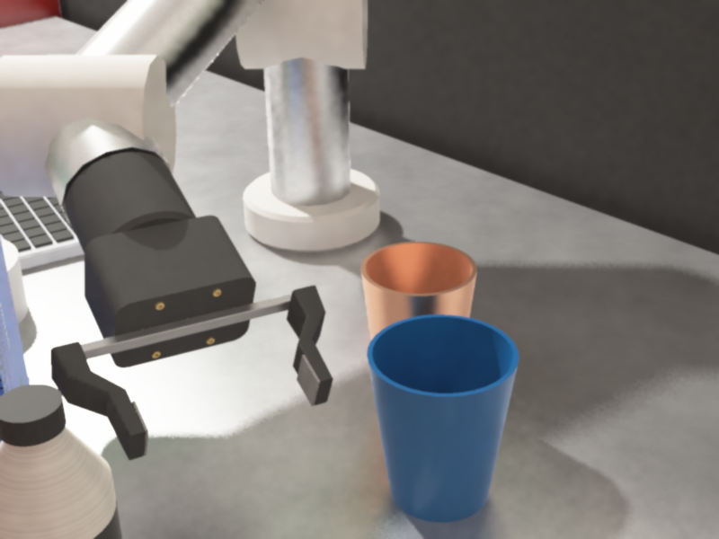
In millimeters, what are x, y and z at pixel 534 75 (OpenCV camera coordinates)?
(171, -190, 1038)

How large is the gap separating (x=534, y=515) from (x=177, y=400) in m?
0.263

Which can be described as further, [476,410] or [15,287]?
[15,287]

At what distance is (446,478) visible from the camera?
0.609 meters

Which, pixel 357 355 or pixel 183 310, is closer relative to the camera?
pixel 183 310

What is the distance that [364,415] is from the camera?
0.727 meters

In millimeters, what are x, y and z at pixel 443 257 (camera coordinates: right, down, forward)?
(57, -8, 719)

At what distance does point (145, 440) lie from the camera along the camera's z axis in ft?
1.793

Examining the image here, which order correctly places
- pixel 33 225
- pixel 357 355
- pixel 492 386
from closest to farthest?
1. pixel 492 386
2. pixel 357 355
3. pixel 33 225

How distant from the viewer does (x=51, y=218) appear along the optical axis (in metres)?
0.974

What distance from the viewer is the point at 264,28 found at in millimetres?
861

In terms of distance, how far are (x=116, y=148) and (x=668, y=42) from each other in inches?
19.94

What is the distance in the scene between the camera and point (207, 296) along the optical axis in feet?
1.985

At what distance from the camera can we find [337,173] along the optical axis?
0.943 meters

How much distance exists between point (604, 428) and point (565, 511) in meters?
0.090

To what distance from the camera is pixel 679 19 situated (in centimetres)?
90.2

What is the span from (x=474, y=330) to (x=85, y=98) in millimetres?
285
